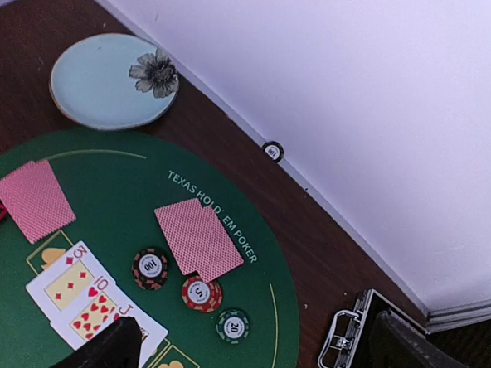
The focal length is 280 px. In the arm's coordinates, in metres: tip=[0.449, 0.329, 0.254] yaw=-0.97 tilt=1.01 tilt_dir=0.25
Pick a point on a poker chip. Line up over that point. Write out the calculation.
Poker chip: at (149, 267)
Where the gripper would land: (156, 329)
Error right in the picture ≈ -0.014 m
Error up in the picture ≈ 0.069 m
Picture right, in the arm's axes = (cos(yaw), sin(yaw)) = (cos(-0.97), sin(-0.97)) = (0.565, -0.825)
Picture up, in the arm's axes = (-sin(yaw), cos(yaw)) = (0.825, 0.565)
Move = error right × picture right + error up × picture up = -0.014 × (0.565, -0.825) + 0.069 × (0.825, 0.565) = (0.049, 0.051) m
Target = tip + move = (0.449, 0.329) + (0.049, 0.051) = (0.498, 0.380) m
Length of the move = √(0.049² + 0.051²) = 0.071 m
Lined up before the move (within 0.02 m)? 0.071 ≥ 0.02, so no
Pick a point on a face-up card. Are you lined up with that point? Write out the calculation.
Face-up card: at (75, 271)
Where the gripper would land: (156, 329)
Error right in the picture ≈ -0.097 m
Error up in the picture ≈ 0.051 m
Picture right, in the arm's axes = (cos(yaw), sin(yaw)) = (cos(-0.97), sin(-0.97)) = (0.565, -0.825)
Picture up, in the arm's axes = (-sin(yaw), cos(yaw)) = (0.825, 0.565)
Move = error right × picture right + error up × picture up = -0.097 × (0.565, -0.825) + 0.051 × (0.825, 0.565) = (-0.013, 0.109) m
Target = tip + move = (0.449, 0.329) + (-0.013, 0.109) = (0.436, 0.438) m
Length of the move = √((-0.013)² + 0.109²) = 0.110 m
Lined up (within 0.02 m)? 0.110 ≥ 0.02, so no
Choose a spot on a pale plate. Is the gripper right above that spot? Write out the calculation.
Pale plate: at (94, 91)
Where the gripper would land: (156, 329)
Error right in the picture ≈ -0.141 m
Error up in the picture ≈ 0.297 m
Picture right, in the arm's axes = (cos(yaw), sin(yaw)) = (cos(-0.97), sin(-0.97)) = (0.565, -0.825)
Picture up, in the arm's axes = (-sin(yaw), cos(yaw)) = (0.825, 0.565)
Move = error right × picture right + error up × picture up = -0.141 × (0.565, -0.825) + 0.297 × (0.825, 0.565) = (0.165, 0.284) m
Target = tip + move = (0.449, 0.329) + (0.165, 0.284) = (0.614, 0.613) m
Length of the move = √(0.165² + 0.284²) = 0.328 m
Lined up (within 0.02 m)? 0.328 ≥ 0.02, so no
